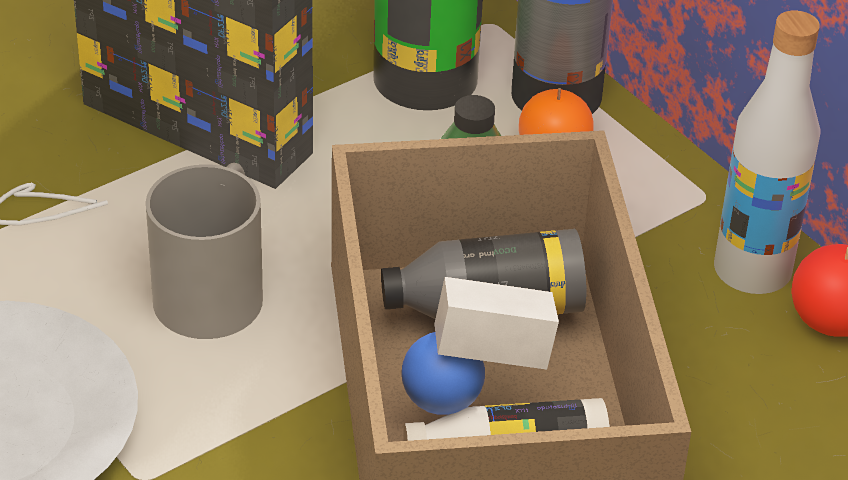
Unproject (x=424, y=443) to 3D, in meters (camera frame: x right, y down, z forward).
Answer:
(0.000, 0.127, 1.345)

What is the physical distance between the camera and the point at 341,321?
61.53 inches

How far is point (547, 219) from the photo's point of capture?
1.620m

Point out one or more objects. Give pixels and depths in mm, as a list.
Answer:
- block [496, 323]: 1423 mm

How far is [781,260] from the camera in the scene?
5.293 feet

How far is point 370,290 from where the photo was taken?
1615mm

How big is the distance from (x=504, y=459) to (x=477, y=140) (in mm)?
298

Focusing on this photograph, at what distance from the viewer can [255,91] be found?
1646 millimetres

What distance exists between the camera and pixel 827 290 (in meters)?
1.559

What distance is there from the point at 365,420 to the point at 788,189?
37.6 centimetres

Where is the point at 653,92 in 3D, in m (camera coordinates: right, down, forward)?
(0.232, -0.149, 2.178)

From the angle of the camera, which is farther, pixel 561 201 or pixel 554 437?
pixel 561 201

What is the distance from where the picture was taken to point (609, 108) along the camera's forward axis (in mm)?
1792

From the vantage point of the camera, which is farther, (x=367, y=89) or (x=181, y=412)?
(x=367, y=89)

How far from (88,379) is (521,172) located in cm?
34.7

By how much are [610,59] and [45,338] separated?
0.851m

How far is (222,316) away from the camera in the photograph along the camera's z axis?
1.564 metres

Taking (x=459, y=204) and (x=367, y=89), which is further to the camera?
(x=367, y=89)
